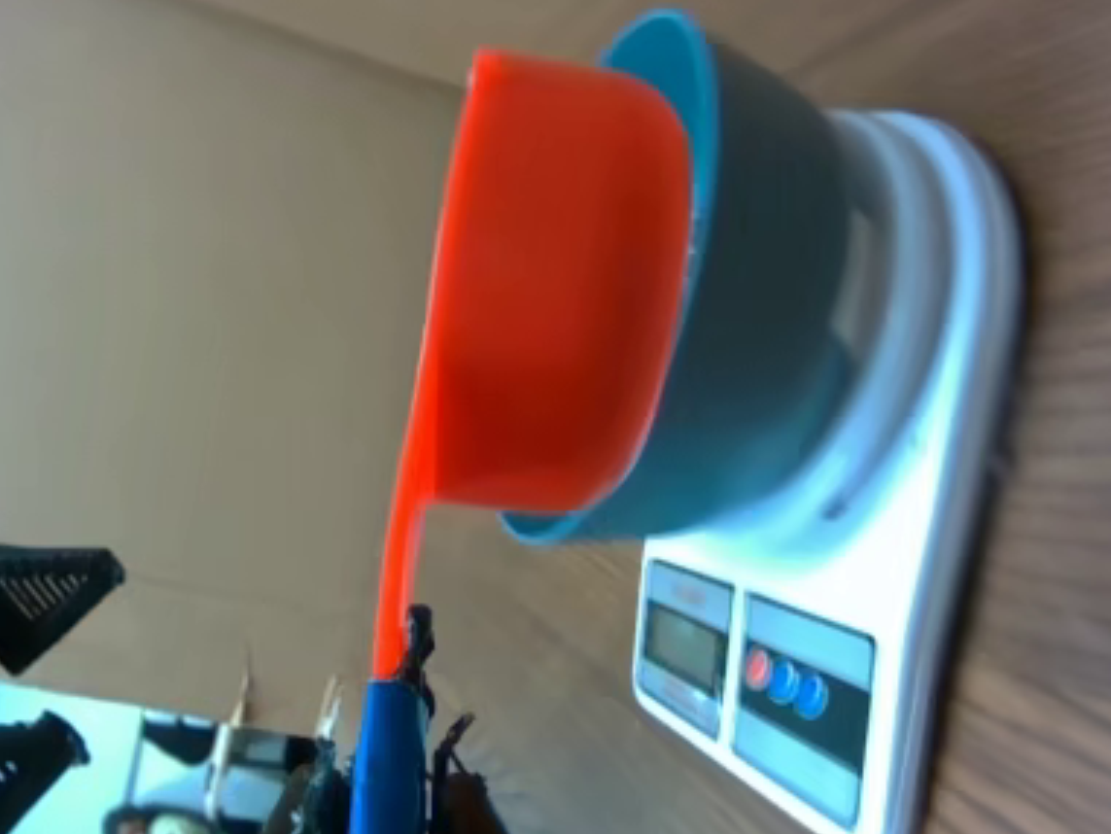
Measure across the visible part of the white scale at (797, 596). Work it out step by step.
True size ≈ 21.3 cm
Opposite edges: (759, 790), (901, 113)
Apparent size = √((901 − 759)² + (790 − 113)²) = 692 px
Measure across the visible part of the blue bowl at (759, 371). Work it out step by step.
True size ≈ 12.8 cm
Opposite edges: (658, 533), (758, 68)
Apparent size = √((758 − 658)² + (533 − 68)²) = 476 px
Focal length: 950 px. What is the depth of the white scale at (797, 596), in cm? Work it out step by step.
Distance = focal length × true size ÷ apparent size = 950 × 21.3 ÷ 692 = 29.2 cm
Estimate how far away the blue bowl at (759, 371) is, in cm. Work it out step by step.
Distance = focal length × true size ÷ apparent size = 950 × 12.8 ÷ 476 = 25.5 cm
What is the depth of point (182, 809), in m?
3.446
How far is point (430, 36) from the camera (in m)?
0.884
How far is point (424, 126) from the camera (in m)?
1.031
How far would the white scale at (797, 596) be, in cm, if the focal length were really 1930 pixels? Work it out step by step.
Distance = focal length × true size ÷ apparent size = 1930 × 21.3 ÷ 692 = 59.4 cm
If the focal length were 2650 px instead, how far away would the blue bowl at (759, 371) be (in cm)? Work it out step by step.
Distance = focal length × true size ÷ apparent size = 2650 × 12.8 ÷ 476 = 71.3 cm
